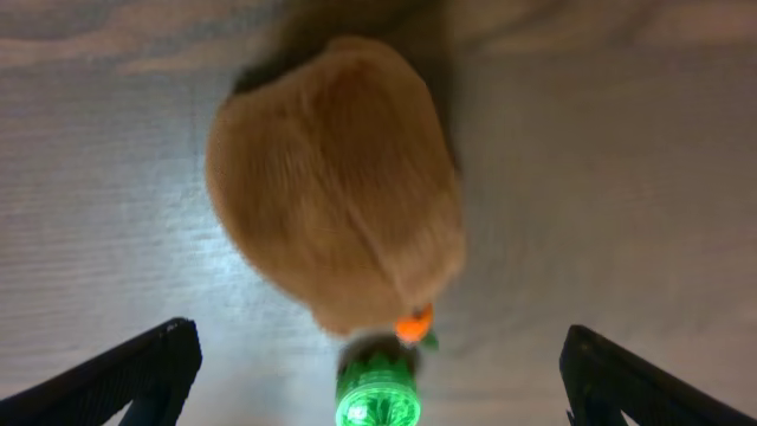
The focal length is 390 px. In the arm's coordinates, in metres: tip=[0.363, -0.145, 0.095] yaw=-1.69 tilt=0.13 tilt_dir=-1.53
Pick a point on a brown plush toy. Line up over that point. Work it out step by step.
Brown plush toy: at (335, 189)
Going straight down, the gripper lands at: (364, 294)
Error right in the image ~ -0.007 m
Error up in the image ~ 0.034 m
Image right, in the arm's axes = (cos(yaw), sin(yaw)) = (cos(-1.69), sin(-1.69)) = (-0.119, -0.993)
Image up, in the arm's axes = (-sin(yaw), cos(yaw)) = (0.993, -0.119)
Move = error right * image right + error up * image up = -0.007 * (-0.119, -0.993) + 0.034 * (0.993, -0.119) = (0.035, 0.003) m
Target = tip + move = (0.363, -0.145) + (0.035, 0.003) = (0.398, -0.142) m
Length of the move = sqrt(0.035**2 + 0.003**2) = 0.035 m
Lined up to begin with (within 0.02 m)? 0.035 >= 0.02, so no
